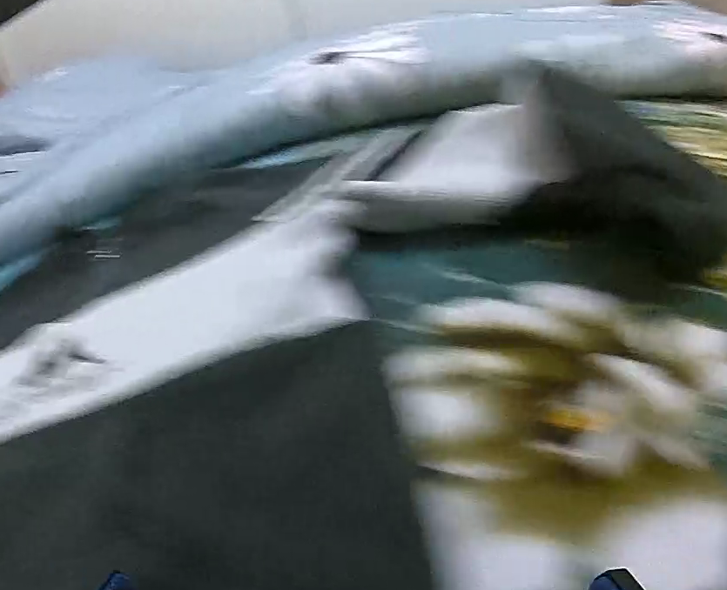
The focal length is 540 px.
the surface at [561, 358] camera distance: 0.205 metres
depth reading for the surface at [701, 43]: 0.465 metres
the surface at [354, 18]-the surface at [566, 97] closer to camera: The surface at [566, 97]
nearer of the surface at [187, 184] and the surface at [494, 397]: The surface at [494, 397]
